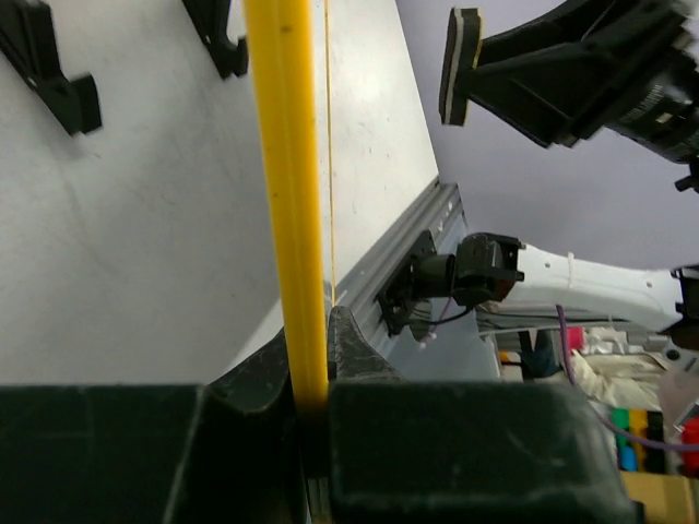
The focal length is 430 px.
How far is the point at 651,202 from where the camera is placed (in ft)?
2.295

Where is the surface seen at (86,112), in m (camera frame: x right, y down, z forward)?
(-0.141, -0.085, 0.235)

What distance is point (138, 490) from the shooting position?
3.0 centimetres

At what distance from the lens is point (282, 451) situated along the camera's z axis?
69 mm

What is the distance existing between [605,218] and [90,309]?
794 millimetres

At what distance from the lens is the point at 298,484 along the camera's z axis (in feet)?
0.286

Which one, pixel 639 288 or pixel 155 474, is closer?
pixel 155 474

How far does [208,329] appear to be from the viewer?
323 mm

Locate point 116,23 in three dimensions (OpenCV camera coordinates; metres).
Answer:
(-0.148, -0.159, 0.278)

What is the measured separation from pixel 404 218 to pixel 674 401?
27.05 inches

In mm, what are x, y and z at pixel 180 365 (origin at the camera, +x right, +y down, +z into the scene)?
(-113, 70, 301)

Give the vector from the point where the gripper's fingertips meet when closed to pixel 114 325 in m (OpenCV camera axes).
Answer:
(-0.135, 0.020, 0.114)

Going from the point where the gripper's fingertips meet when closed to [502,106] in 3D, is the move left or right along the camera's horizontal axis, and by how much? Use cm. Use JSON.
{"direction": "right", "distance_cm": 11.8}

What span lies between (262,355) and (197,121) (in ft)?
0.925

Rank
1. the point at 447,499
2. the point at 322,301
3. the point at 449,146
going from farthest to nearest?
the point at 449,146, the point at 322,301, the point at 447,499

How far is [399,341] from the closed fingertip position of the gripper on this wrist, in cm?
46.0

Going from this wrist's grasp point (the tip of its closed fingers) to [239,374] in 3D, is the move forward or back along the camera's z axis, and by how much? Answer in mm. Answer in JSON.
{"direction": "back", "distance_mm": 63}

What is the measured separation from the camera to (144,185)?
0.288 meters

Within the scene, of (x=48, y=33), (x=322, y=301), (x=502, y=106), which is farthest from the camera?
(x=502, y=106)

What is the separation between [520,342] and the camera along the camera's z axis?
1.201 meters

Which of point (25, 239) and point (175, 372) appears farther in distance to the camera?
point (175, 372)

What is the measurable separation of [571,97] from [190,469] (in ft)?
1.067

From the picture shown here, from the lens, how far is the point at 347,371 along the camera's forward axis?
0.087m

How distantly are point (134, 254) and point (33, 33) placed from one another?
0.129m

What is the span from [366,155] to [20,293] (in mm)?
416

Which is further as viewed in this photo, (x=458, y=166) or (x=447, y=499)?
(x=458, y=166)

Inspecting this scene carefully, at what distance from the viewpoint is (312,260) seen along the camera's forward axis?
63 millimetres
